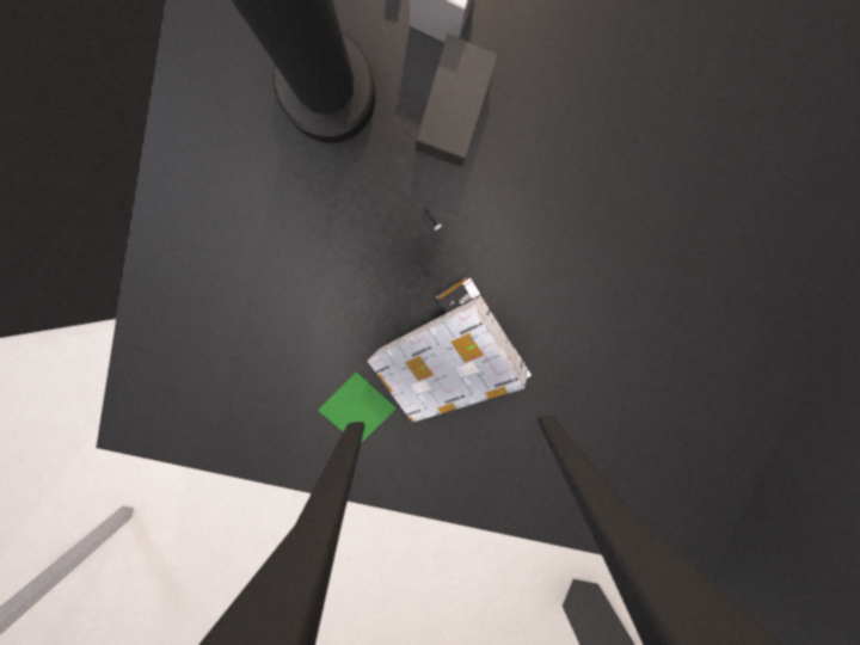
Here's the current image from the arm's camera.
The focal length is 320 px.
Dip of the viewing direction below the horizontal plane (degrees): 80
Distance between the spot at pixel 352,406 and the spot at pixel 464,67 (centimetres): 34.9
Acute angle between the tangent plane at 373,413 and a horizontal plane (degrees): 0
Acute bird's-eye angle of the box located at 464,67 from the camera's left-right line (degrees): 72
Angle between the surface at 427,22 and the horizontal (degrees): 90
